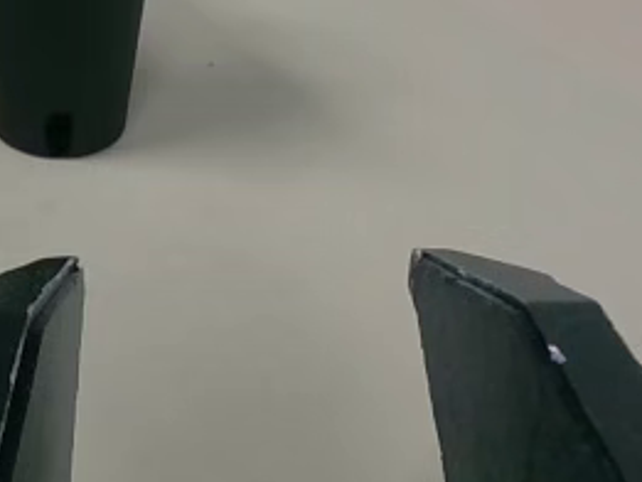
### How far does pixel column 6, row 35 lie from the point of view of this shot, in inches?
Its depth is about 14.0 in.

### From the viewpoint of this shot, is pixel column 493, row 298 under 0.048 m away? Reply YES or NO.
NO.

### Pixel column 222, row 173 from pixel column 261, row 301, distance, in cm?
Around 8.1 cm.

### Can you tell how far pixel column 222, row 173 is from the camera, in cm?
Approximately 40.2 cm.

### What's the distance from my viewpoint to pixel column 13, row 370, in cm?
I'd say 7.1 cm.

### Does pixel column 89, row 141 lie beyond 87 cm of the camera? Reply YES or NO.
NO.

